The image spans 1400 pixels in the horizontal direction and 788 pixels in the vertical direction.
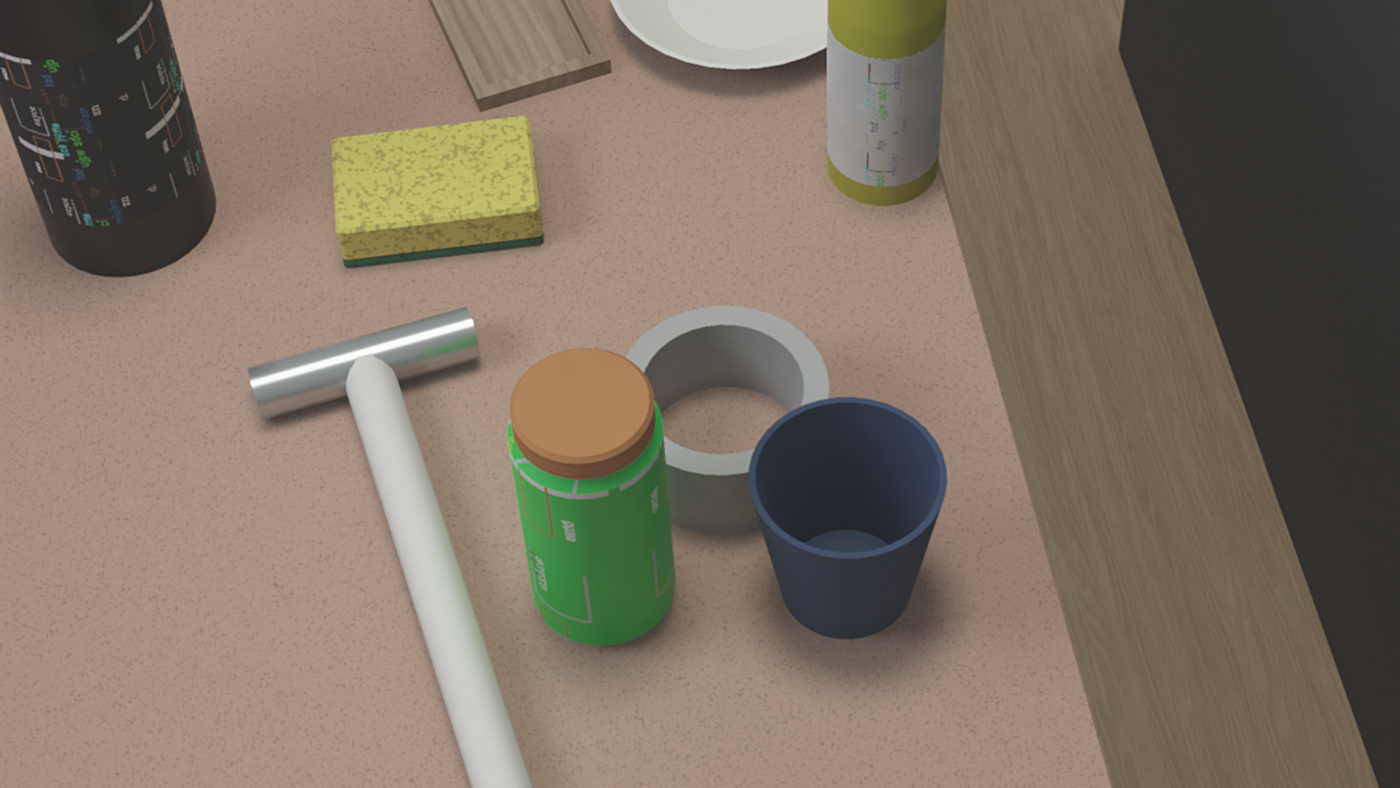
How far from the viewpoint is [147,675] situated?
115.0 cm

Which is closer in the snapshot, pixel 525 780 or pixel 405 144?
pixel 525 780

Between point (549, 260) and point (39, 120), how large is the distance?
10.21 inches

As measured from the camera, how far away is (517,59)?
137.6 cm

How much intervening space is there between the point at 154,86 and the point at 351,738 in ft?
1.088

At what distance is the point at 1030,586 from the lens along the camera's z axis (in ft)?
3.807

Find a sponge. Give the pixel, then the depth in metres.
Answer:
(436,192), 1.283 metres

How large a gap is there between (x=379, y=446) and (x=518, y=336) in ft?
0.346

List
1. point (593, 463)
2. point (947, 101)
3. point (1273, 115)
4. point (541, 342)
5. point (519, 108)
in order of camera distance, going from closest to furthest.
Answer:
point (593, 463), point (541, 342), point (519, 108), point (1273, 115), point (947, 101)

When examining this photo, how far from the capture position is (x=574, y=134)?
1345 millimetres

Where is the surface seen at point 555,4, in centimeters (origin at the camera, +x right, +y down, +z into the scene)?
(-8.0, -21.5, 140.1)

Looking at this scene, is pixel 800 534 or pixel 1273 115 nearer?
pixel 800 534

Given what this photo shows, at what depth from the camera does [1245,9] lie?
1.936m

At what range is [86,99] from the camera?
1195 millimetres

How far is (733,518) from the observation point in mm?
1174

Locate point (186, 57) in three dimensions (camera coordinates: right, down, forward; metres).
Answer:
(-0.281, -0.184, 1.391)

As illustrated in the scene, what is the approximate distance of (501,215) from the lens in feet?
4.182

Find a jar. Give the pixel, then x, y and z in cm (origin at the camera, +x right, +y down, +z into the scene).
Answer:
[592,495], at (-4.4, 4.2, 105.1)

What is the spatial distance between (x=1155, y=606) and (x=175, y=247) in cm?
95.7
